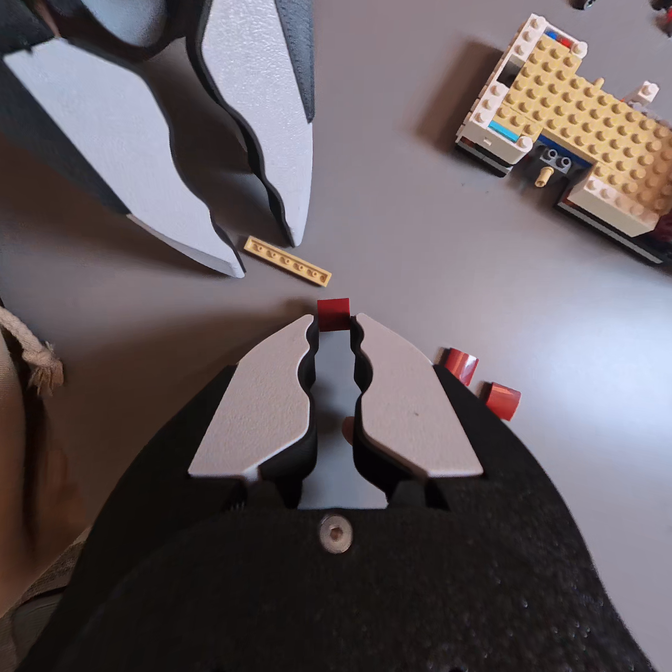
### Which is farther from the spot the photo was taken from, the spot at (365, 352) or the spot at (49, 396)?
the spot at (49, 396)

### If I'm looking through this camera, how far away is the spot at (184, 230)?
0.111 meters

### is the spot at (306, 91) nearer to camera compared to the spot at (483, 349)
yes

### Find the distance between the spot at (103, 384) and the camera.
0.152 meters

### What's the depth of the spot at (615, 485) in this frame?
0.156 meters

